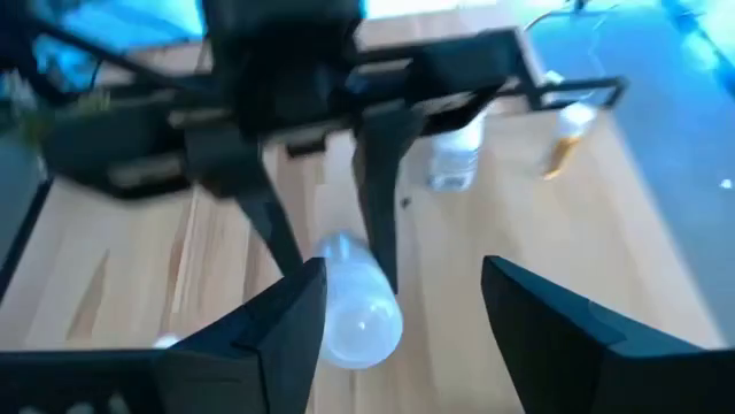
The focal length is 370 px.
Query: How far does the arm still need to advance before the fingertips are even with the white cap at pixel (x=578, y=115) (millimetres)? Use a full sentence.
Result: The axial distance from the jaws to the white cap at pixel (x=578, y=115) is 170 millimetres.
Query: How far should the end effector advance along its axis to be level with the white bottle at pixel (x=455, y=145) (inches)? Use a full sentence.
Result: Along the tool axis, the white bottle at pixel (x=455, y=145) sits beyond the tool tip by 6.8 inches.
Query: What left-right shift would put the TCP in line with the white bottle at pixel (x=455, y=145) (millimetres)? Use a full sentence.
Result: Measured left/right from the fingertips, the white bottle at pixel (x=455, y=145) sits 46 millimetres to the right.
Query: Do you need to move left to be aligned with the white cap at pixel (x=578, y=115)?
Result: No.
